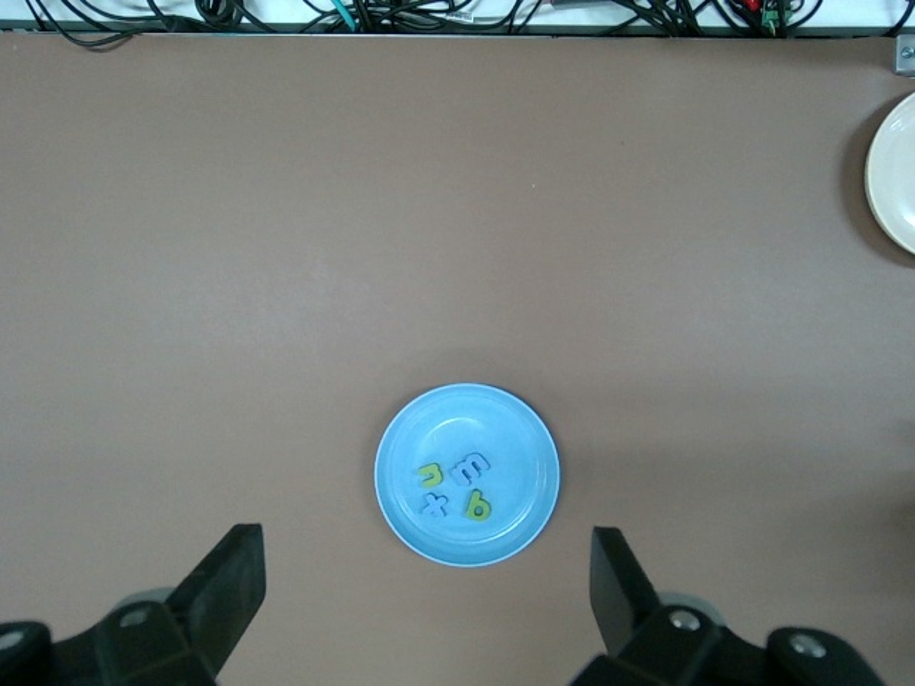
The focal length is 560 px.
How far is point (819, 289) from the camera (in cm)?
62.0
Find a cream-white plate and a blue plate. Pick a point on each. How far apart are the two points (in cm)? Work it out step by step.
Cream-white plate: at (894, 172), depth ≈ 60.9 cm
Blue plate: at (518, 429), depth ≈ 61.5 cm
Difference across the image ≈ 50.5 cm
Depth difference = 61.5 - 60.9 = 0.6 cm
Distance = √(difference across the image² + depth difference²) = √(50.5² + 0.6²) = 50.5 cm
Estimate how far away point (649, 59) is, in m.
0.620
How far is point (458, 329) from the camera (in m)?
0.622
